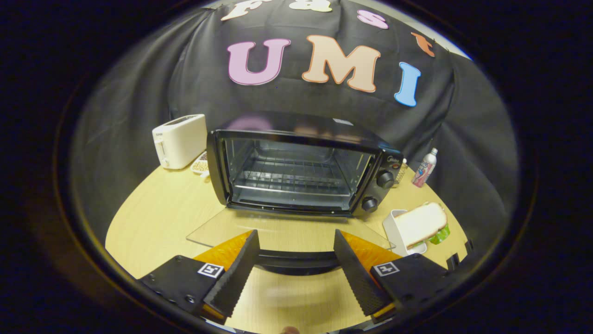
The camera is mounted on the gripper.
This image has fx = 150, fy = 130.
From the lens, the point at (255, 277) is about 17.2 centimetres away.
The distance between the lens and the point at (414, 205) is 37.6 centimetres.
Looking through the camera, the point at (206, 229) is about 22.9 centimetres away.
In this photo, of the point at (240, 137) and the point at (178, 131), the more distant one is the point at (178, 131).
The vector from the point at (255, 277) to the point at (240, 137) has a length of 24.2 centimetres.
The straight-line distance between the point at (414, 205) and the point at (422, 156) is 69.1 centimetres.
